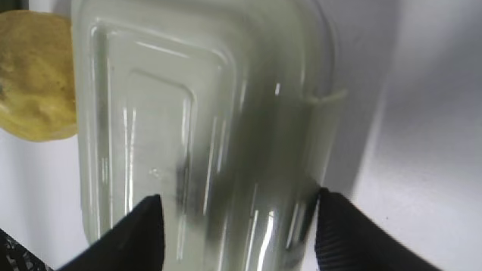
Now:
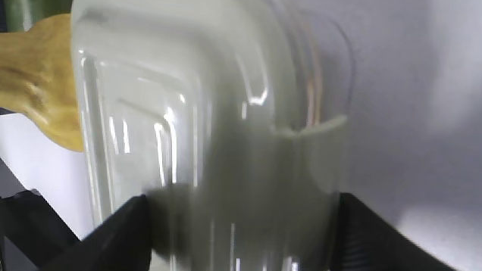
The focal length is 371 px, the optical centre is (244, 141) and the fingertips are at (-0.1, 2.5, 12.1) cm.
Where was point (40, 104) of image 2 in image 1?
[1, 94]
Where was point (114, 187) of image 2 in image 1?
[115, 154]
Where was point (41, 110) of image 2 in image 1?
[2, 100]
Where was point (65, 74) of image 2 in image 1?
[26, 64]
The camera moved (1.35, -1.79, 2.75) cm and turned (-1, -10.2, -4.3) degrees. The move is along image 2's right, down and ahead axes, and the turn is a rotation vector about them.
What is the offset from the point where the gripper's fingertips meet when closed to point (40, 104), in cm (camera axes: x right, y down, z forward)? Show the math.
Same point in image 1: (1, 94)
Lens distortion: small
With the camera's turn undone = (1, 94) rotated by (1, 10.2, 4.3) degrees = (90, 78)
Parallax in x = 90 - 40 = 50 px
Pixels from centre = 90 - 244 = -154 px
Depth = (focal length * move right - pixels from centre * move ahead) / parallax = (371 * 1.35 - (-154) * 2.75) / 50 = (500.85 - (-423.5)) / 50 = 924.35 / 50 = 18.5 cm
Right of the camera ~ -10.0 cm
Down from the camera ~ -1.8 cm
Offset = (right, down, depth) - fingertips = (-10.0, -1.8, 18.5) - (-0.1, 2.5, 12.1) = (-9.9, -4.3, 6.4) cm
Between the fingers? no
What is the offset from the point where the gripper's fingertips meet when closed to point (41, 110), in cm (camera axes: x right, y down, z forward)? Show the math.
Same point in image 1: (2, 100)
Lens distortion: small
With the camera's turn undone = (2, 100) rotated by (1, 10.2, 4.3) degrees = (90, 83)
Parallax in x = 90 - 41 = 49 px
Pixels from centre = 90 - 244 = -154 px
Depth = (focal length * move right - pixels from centre * move ahead) / parallax = (371 * 1.35 - (-154) * 2.75) / 49 = (500.85 - (-423.5)) / 49 = 924.35 / 49 = 18.9 cm
Right of the camera ~ -10.2 cm
Down from the camera ~ -1.5 cm
Offset = (right, down, depth) - fingertips = (-10.2, -1.5, 18.9) - (-0.1, 2.5, 12.1) = (-10.1, -4.0, 6.8) cm
Between the fingers? no
